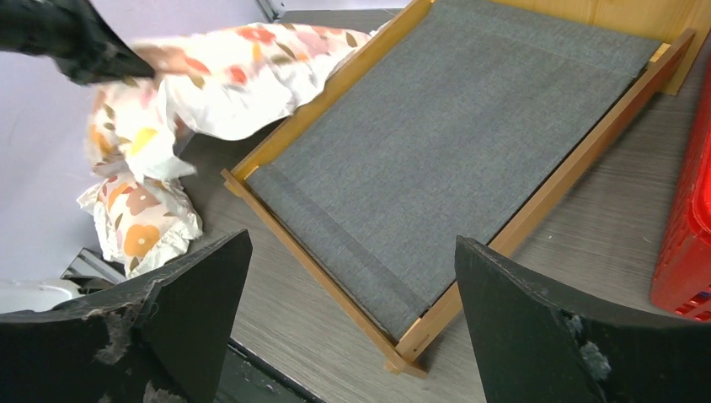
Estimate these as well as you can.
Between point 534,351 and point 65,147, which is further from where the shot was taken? point 65,147
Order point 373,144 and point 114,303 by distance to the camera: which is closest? point 114,303
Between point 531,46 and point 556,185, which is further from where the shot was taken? point 531,46
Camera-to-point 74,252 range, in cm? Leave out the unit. 74
